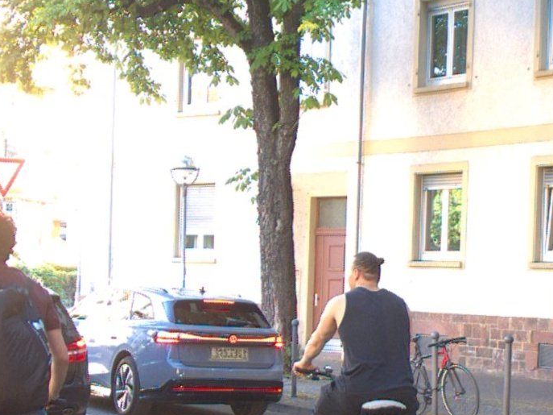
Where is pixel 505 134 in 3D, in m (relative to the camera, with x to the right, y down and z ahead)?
(3.92, -1.19, 22.20)

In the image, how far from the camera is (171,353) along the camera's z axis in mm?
14999

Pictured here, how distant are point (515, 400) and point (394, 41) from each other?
9.15 m

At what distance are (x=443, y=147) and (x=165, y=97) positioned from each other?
506 centimetres

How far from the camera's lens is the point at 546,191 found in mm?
21509

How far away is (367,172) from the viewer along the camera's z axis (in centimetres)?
2494

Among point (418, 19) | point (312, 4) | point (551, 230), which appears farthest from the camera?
point (418, 19)

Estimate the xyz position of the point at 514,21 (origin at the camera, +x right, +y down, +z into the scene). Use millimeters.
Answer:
(4073, -3034, 22208)

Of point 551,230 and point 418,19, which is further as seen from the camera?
point 418,19

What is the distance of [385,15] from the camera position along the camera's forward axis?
24868 millimetres

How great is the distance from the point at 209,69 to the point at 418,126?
3948 mm

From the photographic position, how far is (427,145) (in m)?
23.7

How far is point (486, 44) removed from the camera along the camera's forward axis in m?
22.7

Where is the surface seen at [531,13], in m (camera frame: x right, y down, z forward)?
(4.31, -3.14, 21.92)

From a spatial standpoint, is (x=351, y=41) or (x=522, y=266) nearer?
(x=522, y=266)

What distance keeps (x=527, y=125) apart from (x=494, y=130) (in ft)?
2.59

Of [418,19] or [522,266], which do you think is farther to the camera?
[418,19]

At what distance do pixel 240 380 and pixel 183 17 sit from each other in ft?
32.9

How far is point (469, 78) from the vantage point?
23005 millimetres

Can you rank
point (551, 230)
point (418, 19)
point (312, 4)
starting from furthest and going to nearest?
point (418, 19) → point (551, 230) → point (312, 4)

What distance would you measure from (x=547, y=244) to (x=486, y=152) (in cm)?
203

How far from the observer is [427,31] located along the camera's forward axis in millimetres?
24122

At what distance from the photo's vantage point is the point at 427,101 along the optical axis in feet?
78.2
